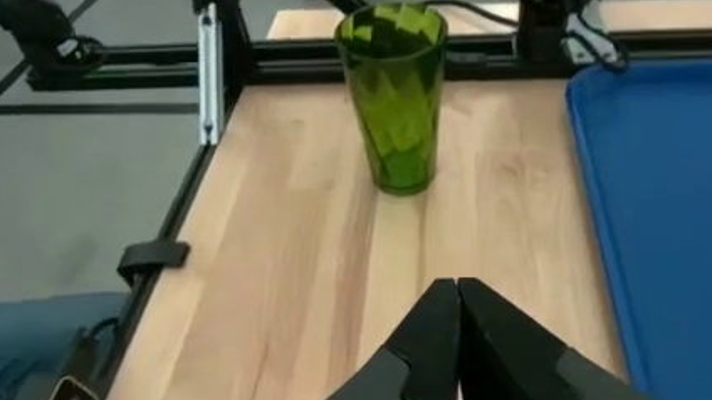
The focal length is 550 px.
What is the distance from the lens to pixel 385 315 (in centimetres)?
42.4

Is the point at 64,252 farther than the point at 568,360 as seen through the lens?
Yes

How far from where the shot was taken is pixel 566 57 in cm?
59.2

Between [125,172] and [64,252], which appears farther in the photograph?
[125,172]

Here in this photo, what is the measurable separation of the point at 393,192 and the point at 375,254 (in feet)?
0.24

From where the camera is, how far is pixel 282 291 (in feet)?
1.49

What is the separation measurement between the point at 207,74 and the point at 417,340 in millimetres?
574

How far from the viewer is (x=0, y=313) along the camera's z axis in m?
0.75

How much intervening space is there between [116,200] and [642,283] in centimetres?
174.2

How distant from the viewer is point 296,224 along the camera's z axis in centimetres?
50.5

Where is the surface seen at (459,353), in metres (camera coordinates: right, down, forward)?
(0.015, 0.022, 0.078)

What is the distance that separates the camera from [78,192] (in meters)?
1.89

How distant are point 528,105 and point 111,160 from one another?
175.4 cm

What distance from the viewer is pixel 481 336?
80 mm

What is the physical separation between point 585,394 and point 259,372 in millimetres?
376

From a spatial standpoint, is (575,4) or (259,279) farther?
(575,4)

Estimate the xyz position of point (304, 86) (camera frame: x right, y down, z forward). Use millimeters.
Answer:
(-60, -135, 655)

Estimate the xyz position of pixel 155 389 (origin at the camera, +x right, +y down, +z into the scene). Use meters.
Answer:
(-0.147, 0.139, 0.410)

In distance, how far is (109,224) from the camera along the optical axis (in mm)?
1759

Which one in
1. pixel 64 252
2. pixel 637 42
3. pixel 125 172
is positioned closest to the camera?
pixel 637 42

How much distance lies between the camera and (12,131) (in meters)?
2.21

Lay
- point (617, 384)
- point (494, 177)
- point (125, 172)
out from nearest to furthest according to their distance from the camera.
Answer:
point (617, 384) < point (494, 177) < point (125, 172)

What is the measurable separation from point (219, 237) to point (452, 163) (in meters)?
0.23
